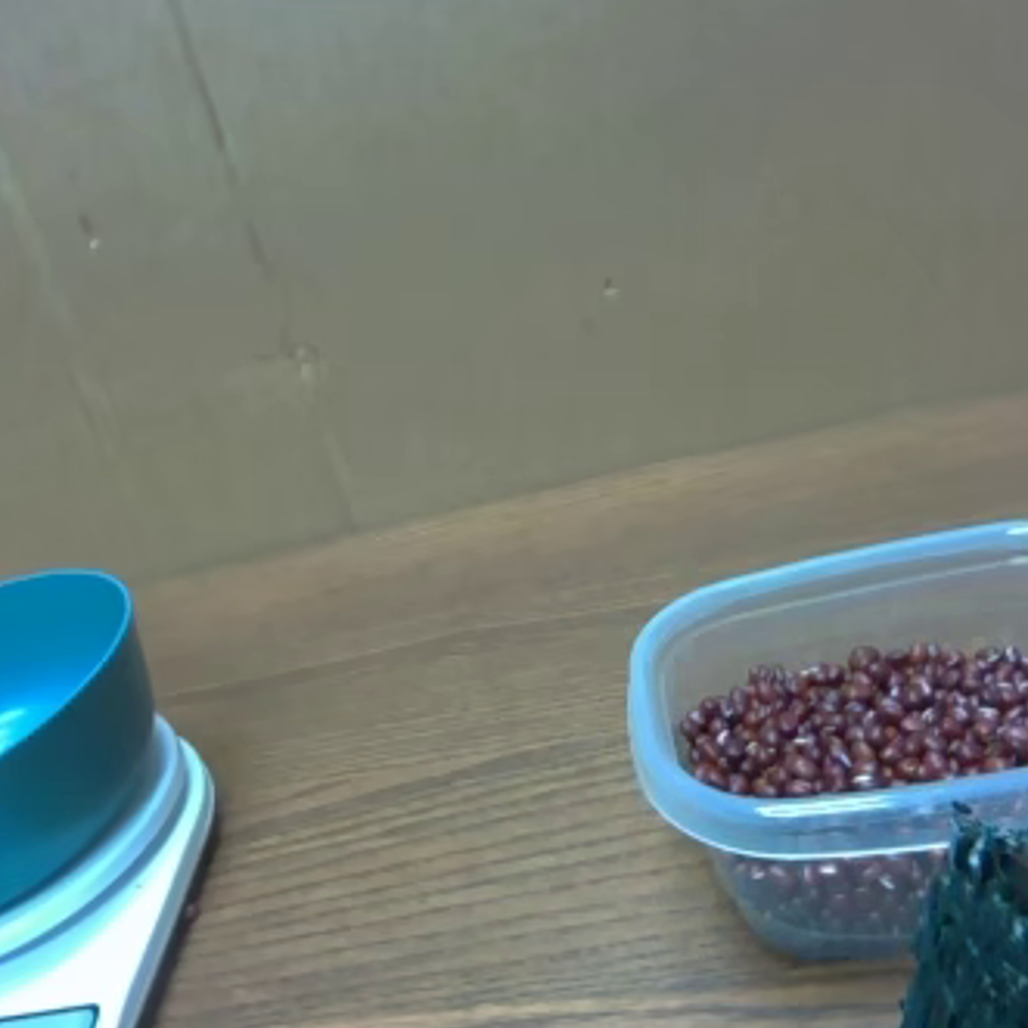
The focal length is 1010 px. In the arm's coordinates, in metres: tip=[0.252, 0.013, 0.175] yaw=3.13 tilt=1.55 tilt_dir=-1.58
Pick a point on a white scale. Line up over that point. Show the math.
White scale: at (38, 1007)
Going straight down, the gripper lands: below the image
Error right in the image ≈ -0.187 m
Error up in the image ≈ 0.156 m
Image right, in the arm's axes = (cos(yaw), sin(yaw)) = (cos(3.13), sin(3.13)) = (-1.000, 0.012)
Image up, in the arm's axes = (-sin(yaw), cos(yaw)) = (-0.012, -1.000)
Move = error right × image right + error up × image up = -0.187 × (-1.000, 0.012) + 0.156 × (-0.012, -1.000) = (0.185, -0.158) m
New position = tip + move = (0.252, 0.013) + (0.185, -0.158) = (0.437, -0.145) m
Length of the move = √(0.185² + (-0.158)²) = 0.243 m
Lined up before the move (within 0.02 m)? 0.243 ≥ 0.02, so no
